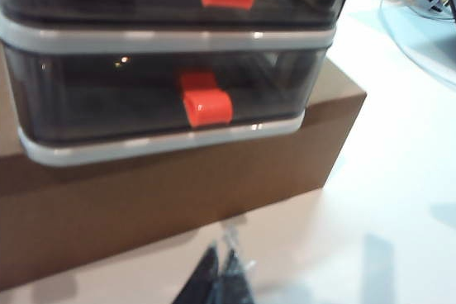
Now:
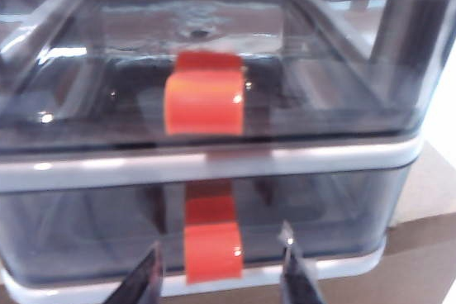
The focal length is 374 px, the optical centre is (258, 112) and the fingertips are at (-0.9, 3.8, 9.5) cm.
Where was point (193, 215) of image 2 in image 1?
[188, 85]
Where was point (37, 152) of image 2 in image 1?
[90, 23]
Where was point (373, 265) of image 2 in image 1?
[298, 128]
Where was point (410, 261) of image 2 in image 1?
[315, 132]
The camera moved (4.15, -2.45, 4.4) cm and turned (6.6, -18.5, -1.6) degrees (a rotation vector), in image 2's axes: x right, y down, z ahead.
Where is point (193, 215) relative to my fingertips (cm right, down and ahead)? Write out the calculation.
Match in image 1: (188, 85)
Lens distortion: small
Corrected for the turn = (188, 85) rotated by (-6.6, 18.5, 1.6) degrees = (310, 128)
Parallax in x = 310 − 193 = 117 px
Pixels from centre = 310 − 258 = 52 px
Depth = (focal length × move right − pixels from centre × move ahead) ÷ parallax = (374 × 4.15 − 52 × 4.4) ÷ 117 = (1552.1 − 228.8) ÷ 117 = 1323.3 ÷ 117 = 11.3 cm
Right of the camera = (x − centre x) × depth ÷ focal length = (193 − 258) × 11.3 ÷ 374 = -2.0 cm
Down from the camera = (y − centre y) × depth ÷ focal length = (215 − 112) × 11.3 ÷ 374 = 3.1 cm
From the fingertips = (right, down, depth) − fingertips = (-2.0, 3.1, 11.3) − (-0.9, 3.8, 9.5) = (-1.1, -0.7, 1.8) cm
If I closed now, would that point be between the fingertips? no
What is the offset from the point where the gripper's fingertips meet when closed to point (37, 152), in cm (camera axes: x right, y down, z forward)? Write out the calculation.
Match in image 1: (90, 23)
Lens distortion: small
Corrected for the turn = (90, 23) rotated by (-6.6, 18.5, 1.6) degrees = (224, 71)
Parallax in x = 224 − 37 = 187 px
Pixels from centre = 224 − 258 = -34 px
Depth = (focal length × move right − pixels from centre × move ahead) ÷ parallax = (374 × 4.15 − (-34) × 4.4) ÷ 187 = (1552.1 − (-149.6)) ÷ 187 = 1701.7 ÷ 187 = 9.1 cm
Right of the camera = (x − centre x) × depth ÷ focal length = (37 − 258) × 9.1 ÷ 374 = -5.4 cm
Down from the camera = (y − centre y) × depth ÷ focal length = (152 − 112) × 9.1 ÷ 374 = 1.0 cm
From the fingertips = (right, down, depth) − fingertips = (-5.4, 1.0, 9.1) − (-0.9, 3.8, 9.5) = (-4.5, -2.8, -0.4) cm
If I closed now, would that point be between the fingertips? no
